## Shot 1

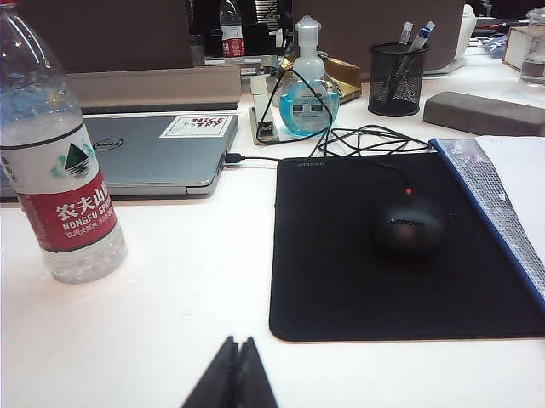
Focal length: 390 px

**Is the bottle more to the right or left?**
Left

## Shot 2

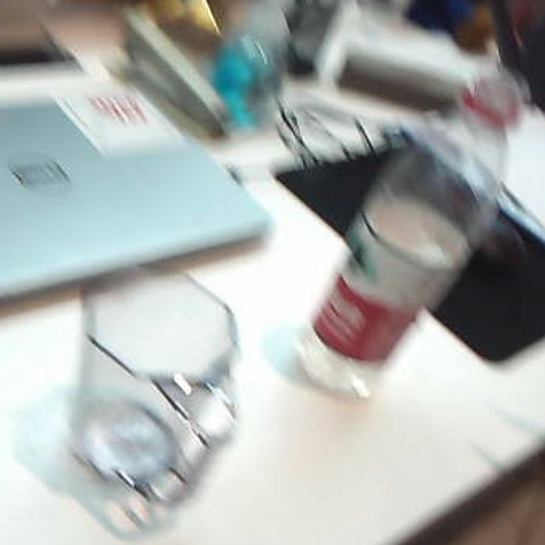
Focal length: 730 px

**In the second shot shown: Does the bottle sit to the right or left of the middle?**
Right

